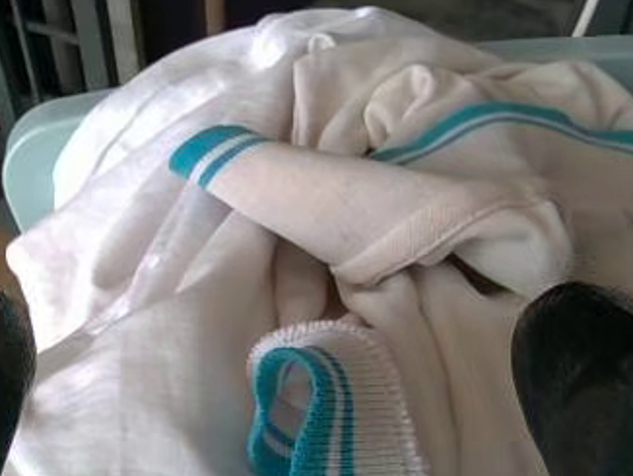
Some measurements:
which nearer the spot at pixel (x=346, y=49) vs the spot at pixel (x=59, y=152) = the spot at pixel (x=346, y=49)
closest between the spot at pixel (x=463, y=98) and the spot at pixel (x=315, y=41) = the spot at pixel (x=463, y=98)
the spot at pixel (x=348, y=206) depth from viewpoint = 20.4 cm
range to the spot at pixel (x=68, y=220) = 30.3 cm
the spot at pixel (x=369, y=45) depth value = 32.2 cm
